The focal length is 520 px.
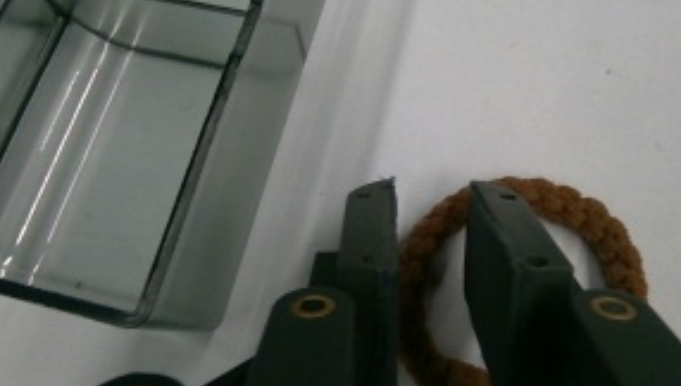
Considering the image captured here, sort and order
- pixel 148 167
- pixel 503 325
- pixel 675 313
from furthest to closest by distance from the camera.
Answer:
1. pixel 148 167
2. pixel 675 313
3. pixel 503 325

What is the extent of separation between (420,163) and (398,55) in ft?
0.097

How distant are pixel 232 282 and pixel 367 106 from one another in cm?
5.3

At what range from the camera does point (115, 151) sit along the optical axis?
0.130m

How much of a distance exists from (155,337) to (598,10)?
134 millimetres

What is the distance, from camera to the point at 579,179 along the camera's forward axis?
117 mm

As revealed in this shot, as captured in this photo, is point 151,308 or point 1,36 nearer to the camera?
point 151,308

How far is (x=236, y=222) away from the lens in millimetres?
107

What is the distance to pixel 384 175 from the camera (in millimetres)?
122

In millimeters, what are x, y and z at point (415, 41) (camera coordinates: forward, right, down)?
(132, 19, -39)

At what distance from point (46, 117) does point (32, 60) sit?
1.7 centimetres

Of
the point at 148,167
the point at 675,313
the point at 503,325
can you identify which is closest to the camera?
the point at 503,325

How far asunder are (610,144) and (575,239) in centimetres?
2.6

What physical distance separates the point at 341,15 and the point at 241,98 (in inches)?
2.31

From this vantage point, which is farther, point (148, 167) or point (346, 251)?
point (148, 167)

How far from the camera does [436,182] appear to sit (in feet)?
0.395

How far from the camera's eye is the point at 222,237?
99mm

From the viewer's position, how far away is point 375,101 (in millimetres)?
128

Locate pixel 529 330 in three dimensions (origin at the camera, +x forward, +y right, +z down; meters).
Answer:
(0.066, 0.025, 0.018)

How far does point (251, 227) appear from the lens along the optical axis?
0.120 m

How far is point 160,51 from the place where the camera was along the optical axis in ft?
0.439

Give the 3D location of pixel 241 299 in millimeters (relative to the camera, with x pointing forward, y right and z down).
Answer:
(117, -22, 24)
